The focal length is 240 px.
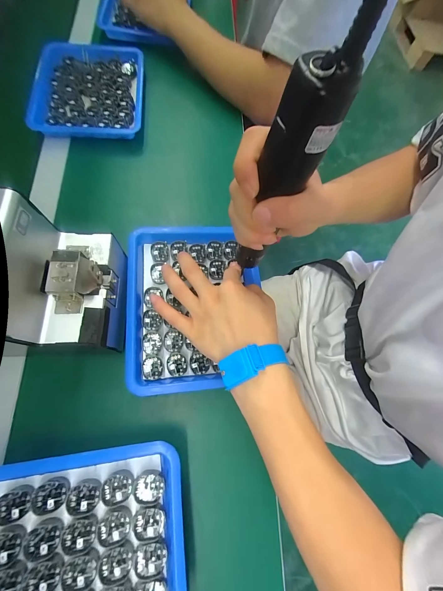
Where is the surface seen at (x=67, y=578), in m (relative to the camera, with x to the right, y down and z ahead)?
(-0.130, 0.239, 0.205)

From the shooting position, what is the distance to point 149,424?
0.301m

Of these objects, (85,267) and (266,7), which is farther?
(266,7)

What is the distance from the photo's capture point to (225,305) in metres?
0.251

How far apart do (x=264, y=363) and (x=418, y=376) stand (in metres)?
0.141

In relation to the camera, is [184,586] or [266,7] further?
[266,7]

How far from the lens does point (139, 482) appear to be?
0.767 ft

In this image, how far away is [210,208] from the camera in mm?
424

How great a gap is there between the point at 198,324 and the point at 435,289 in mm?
225

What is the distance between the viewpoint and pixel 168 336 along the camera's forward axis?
30.6cm

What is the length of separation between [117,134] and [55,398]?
404 millimetres

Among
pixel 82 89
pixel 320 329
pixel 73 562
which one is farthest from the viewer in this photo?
pixel 82 89

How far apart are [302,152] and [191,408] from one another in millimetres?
304

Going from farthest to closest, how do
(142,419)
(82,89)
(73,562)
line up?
(82,89) → (142,419) → (73,562)

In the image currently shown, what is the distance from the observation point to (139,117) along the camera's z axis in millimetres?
410

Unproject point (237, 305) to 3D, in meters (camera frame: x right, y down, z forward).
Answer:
(0.016, 0.011, 0.247)

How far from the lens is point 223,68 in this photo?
419 mm

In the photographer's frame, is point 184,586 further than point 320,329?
No

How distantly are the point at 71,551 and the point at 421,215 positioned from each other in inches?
18.34

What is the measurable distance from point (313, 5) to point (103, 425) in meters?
0.611

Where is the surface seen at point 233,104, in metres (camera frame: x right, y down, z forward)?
(0.024, -0.365, 0.466)

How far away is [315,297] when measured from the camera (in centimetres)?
42.5

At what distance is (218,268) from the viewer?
0.348 m
